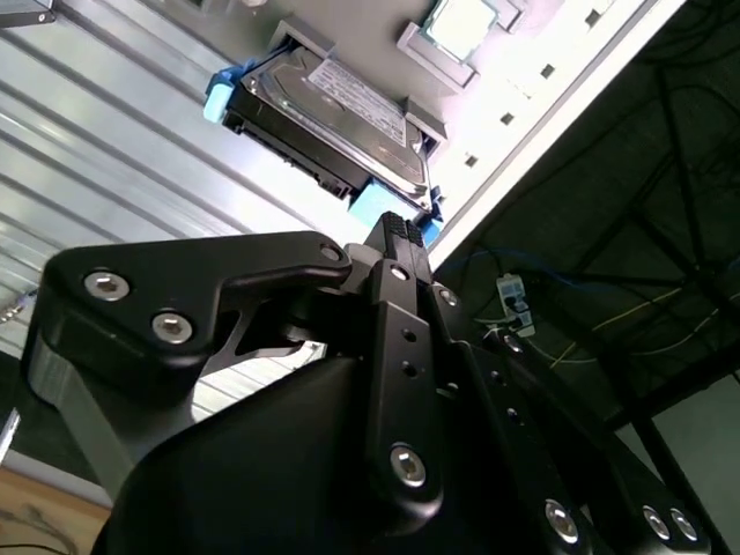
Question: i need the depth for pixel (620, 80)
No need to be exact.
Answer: 106 cm from the camera.

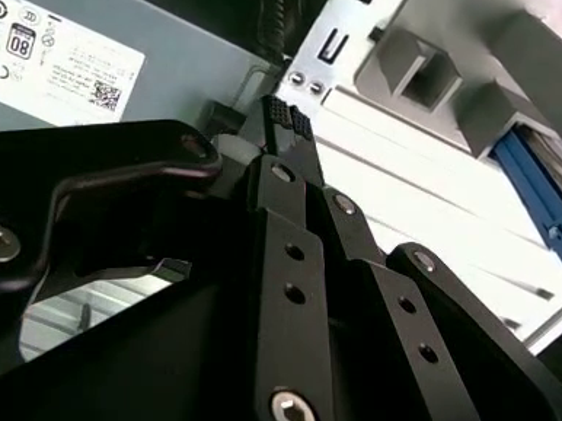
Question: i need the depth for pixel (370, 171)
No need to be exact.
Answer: 41 cm from the camera.

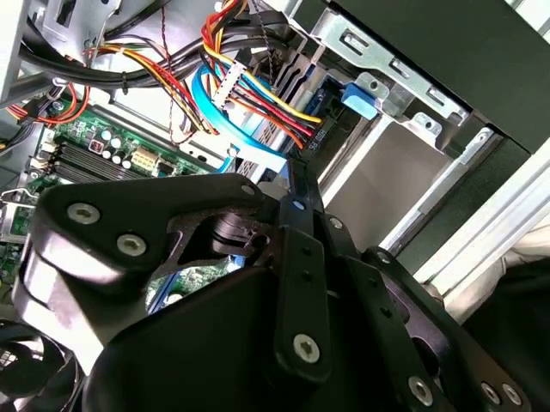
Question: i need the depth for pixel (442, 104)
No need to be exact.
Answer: 15 cm from the camera.

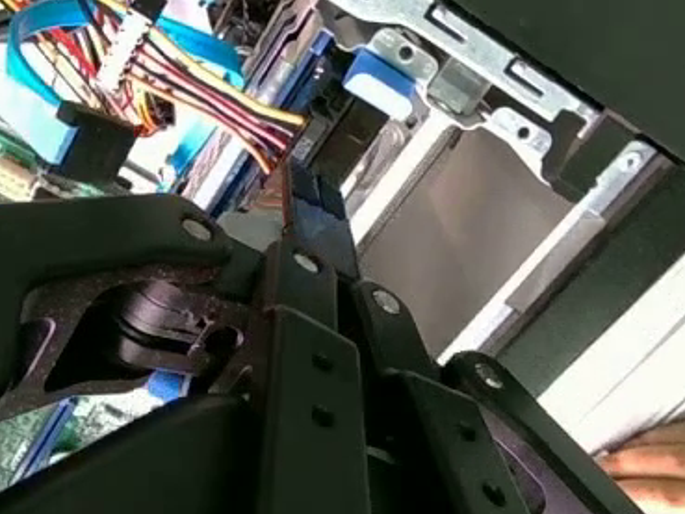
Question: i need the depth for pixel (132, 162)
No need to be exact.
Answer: 34 cm from the camera.

